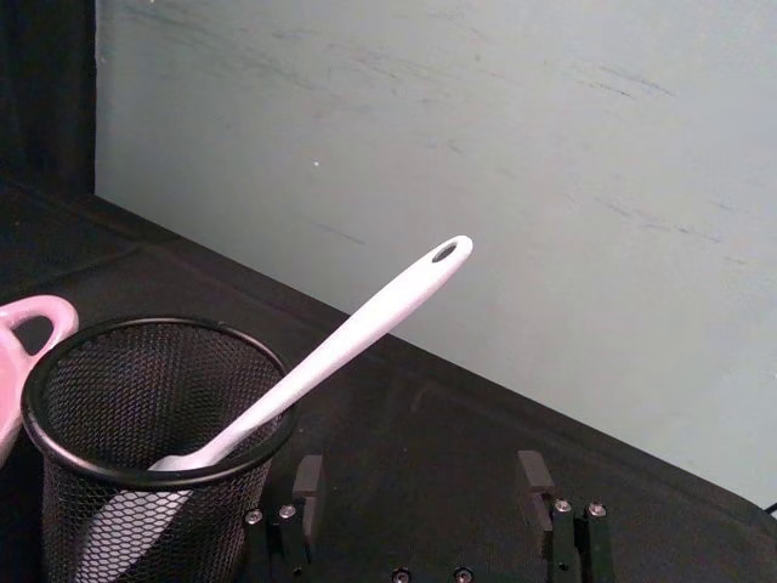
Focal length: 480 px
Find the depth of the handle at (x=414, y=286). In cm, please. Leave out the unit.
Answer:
17.2
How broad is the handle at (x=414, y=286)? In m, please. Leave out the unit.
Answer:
0.011
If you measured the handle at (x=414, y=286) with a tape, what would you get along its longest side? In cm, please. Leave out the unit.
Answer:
13.2
